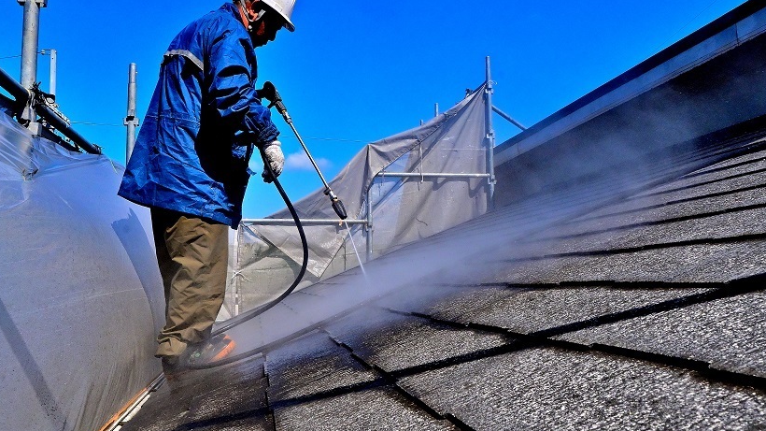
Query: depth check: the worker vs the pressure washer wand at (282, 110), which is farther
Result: pressure washer wand
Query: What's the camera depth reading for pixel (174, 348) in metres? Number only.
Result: 2.33
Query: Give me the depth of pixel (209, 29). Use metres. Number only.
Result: 2.41
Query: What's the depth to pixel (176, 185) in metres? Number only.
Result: 2.33
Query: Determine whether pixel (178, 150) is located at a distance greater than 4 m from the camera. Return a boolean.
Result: false
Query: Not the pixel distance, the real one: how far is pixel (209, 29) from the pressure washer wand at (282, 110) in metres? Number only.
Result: 0.74
